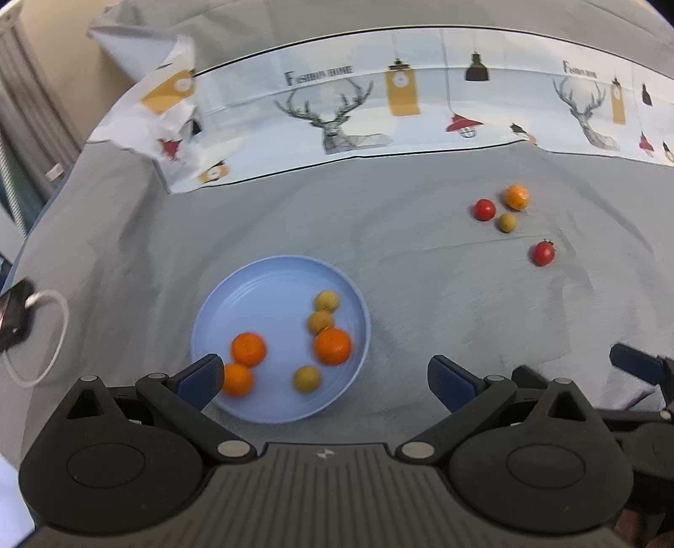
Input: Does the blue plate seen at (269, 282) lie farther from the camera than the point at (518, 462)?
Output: yes
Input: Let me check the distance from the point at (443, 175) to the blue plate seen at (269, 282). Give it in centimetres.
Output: 31.4cm
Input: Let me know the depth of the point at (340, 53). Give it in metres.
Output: 0.470m
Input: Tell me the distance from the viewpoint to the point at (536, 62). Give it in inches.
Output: 16.9in
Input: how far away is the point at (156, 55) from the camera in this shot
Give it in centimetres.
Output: 40.5cm
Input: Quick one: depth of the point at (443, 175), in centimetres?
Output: 45.3cm
